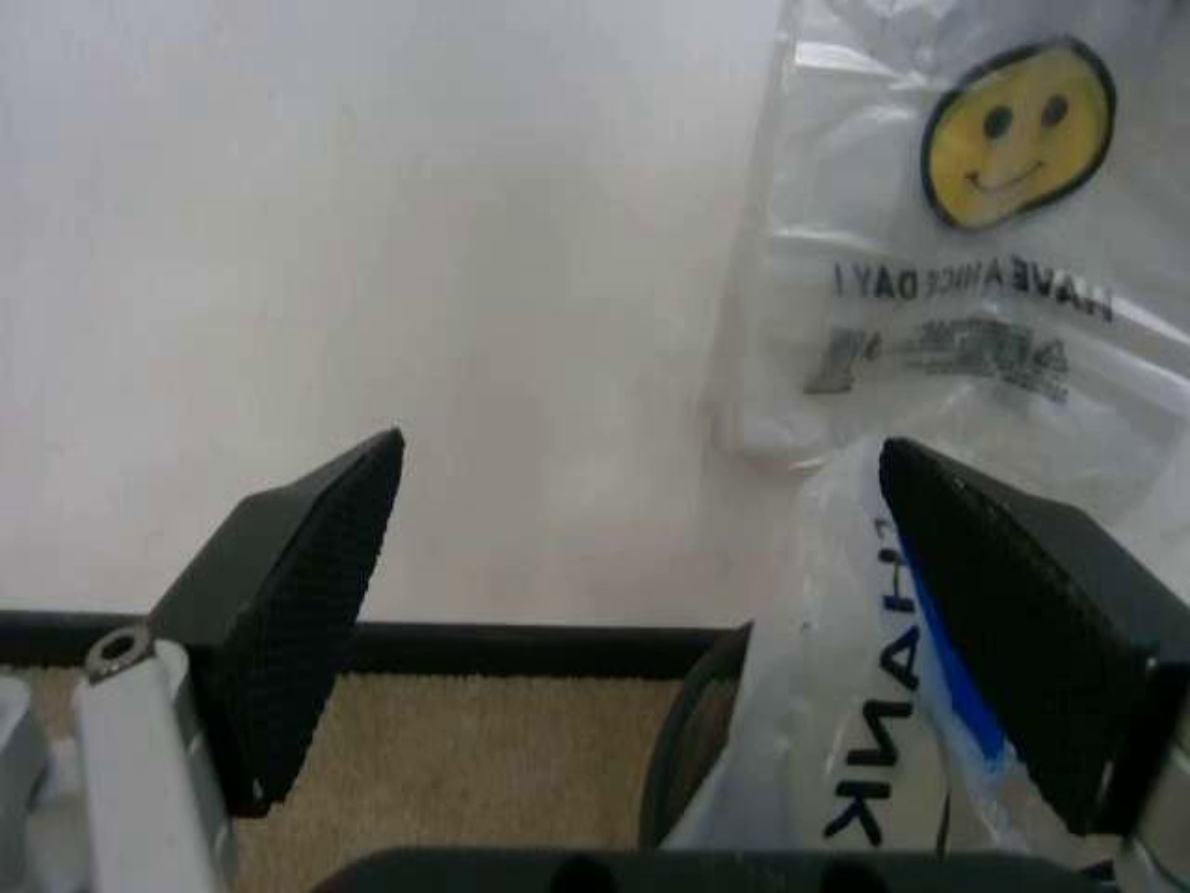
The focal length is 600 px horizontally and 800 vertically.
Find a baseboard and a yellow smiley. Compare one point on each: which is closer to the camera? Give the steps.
Baseboard: at (34, 637), depth ~ 58.9 cm
Yellow smiley: at (1018, 134), depth ~ 35.2 cm
Compare the depths: 35.2 < 58.9
Answer: yellow smiley
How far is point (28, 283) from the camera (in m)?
0.421
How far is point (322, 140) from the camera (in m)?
0.390
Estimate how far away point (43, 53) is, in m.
0.354
